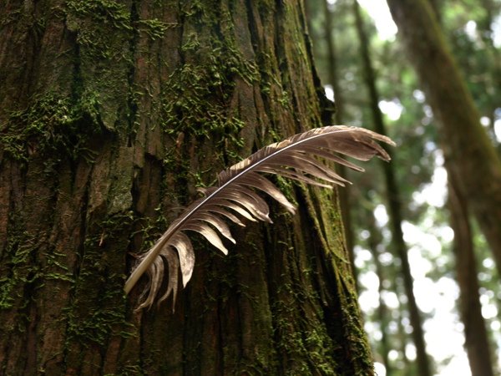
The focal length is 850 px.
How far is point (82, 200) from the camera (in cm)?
62.3
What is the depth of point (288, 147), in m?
0.628
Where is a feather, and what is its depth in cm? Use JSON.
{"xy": [247, 198], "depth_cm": 61.9}
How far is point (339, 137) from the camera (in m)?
0.630
